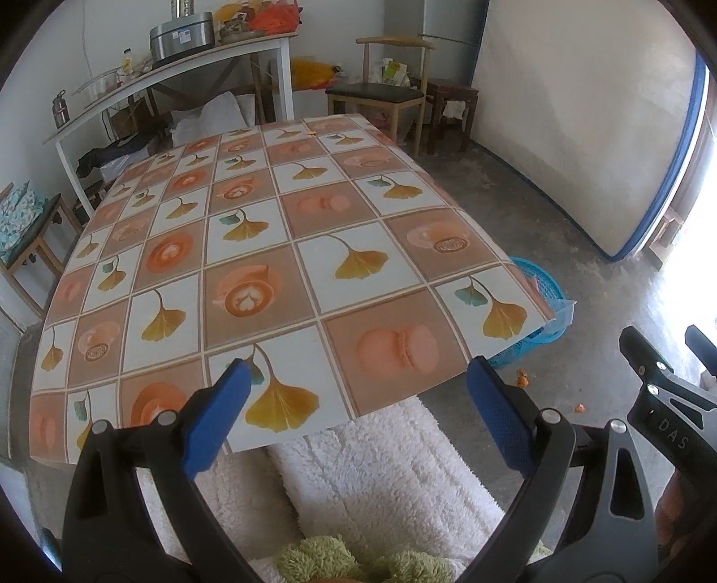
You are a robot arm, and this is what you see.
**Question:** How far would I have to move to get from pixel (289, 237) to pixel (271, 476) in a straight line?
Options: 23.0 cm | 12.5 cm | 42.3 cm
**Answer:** 23.0 cm

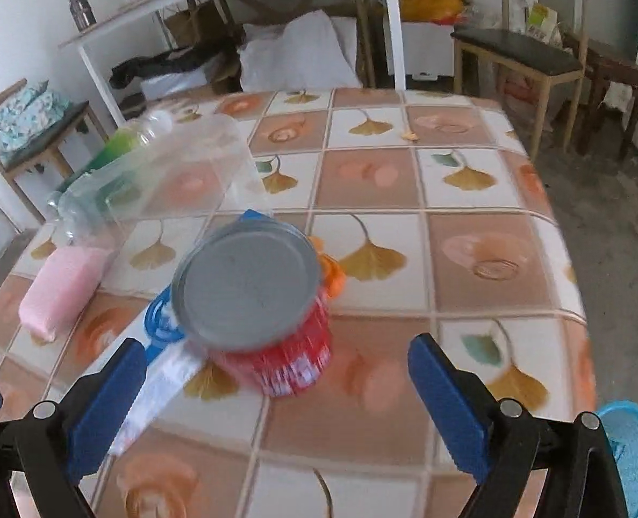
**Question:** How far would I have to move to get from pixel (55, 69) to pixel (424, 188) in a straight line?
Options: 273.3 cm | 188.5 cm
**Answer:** 188.5 cm

